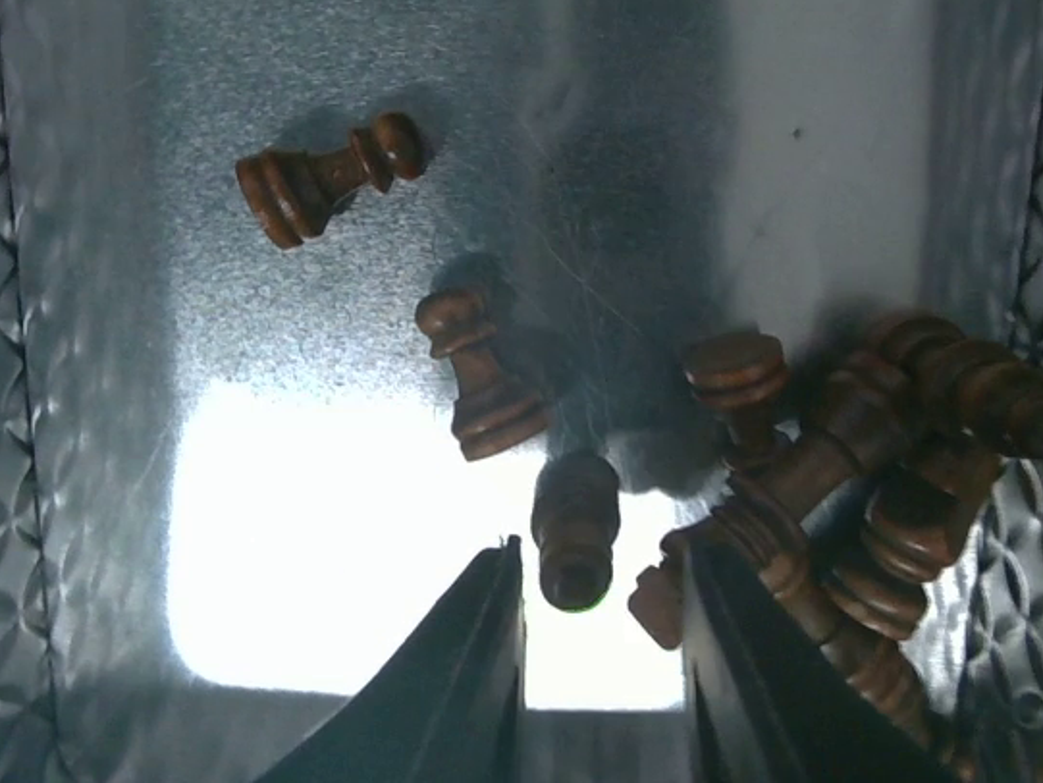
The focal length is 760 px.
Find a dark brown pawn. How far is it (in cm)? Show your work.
Pixel: (292, 189)
Opposite edges: (252, 211), (414, 130)
Size in pixels = √((414 - 252)² + (211 - 130)²) = 181 px
True size ≈ 2.7 cm
Depth = focal length · true size / size in pixels = 760 · 2.7 / 181 = 11.3 cm
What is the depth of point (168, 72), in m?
0.12
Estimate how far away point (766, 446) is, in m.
0.12
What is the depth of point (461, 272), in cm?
12.8
